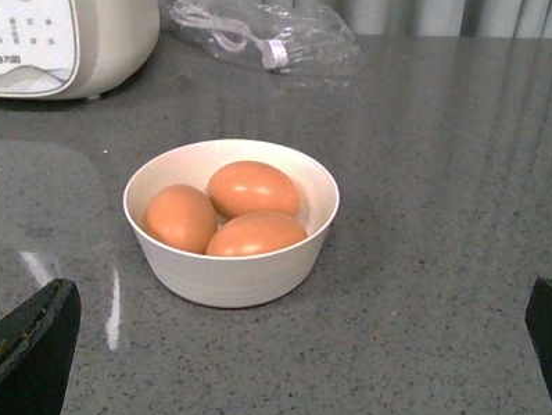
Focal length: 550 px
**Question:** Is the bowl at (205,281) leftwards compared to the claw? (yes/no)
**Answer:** yes

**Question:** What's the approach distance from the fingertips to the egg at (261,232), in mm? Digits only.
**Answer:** 153

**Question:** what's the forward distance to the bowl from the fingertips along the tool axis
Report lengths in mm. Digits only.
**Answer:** 135

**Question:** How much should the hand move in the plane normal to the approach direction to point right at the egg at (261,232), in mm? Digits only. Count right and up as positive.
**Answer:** -2, -99

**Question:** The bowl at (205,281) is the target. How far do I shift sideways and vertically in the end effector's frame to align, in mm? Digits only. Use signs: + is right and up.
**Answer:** -30, -116

